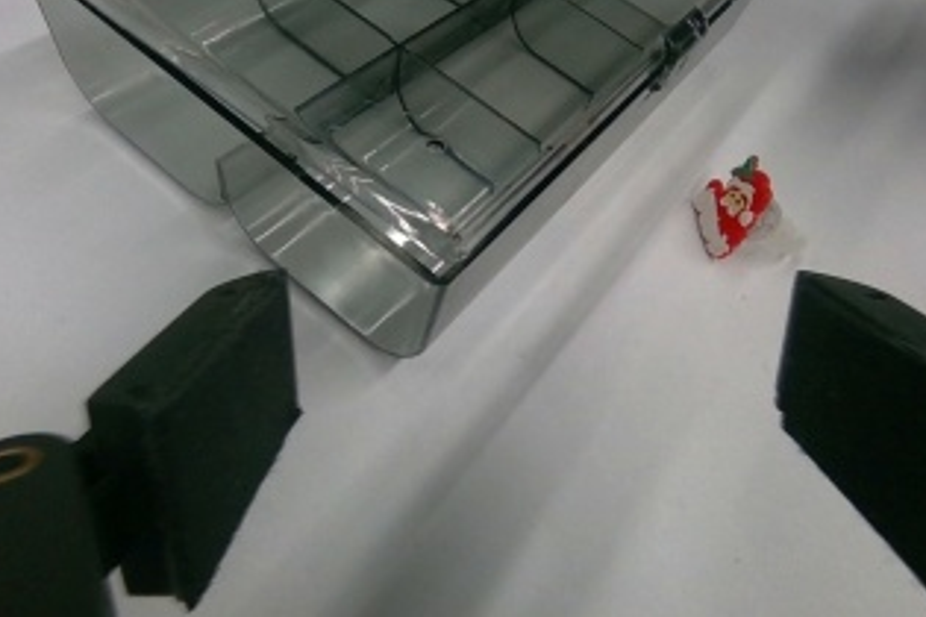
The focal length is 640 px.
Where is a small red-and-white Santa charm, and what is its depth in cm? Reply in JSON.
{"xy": [730, 204], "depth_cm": 18.7}
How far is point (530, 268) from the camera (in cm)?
17.7
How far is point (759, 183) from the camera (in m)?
0.181
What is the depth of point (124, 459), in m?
0.062
